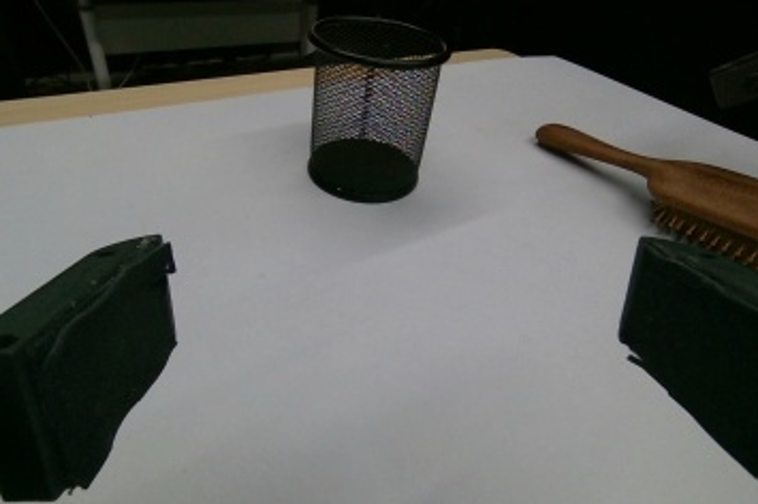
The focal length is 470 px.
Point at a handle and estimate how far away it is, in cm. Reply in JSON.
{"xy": [560, 137], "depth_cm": 40.3}
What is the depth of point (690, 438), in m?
0.212
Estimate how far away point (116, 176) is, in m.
0.314
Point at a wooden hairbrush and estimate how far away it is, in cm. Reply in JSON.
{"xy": [748, 218], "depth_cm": 30.0}
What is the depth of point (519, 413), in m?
0.211
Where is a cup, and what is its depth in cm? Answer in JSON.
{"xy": [372, 88], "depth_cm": 27.1}
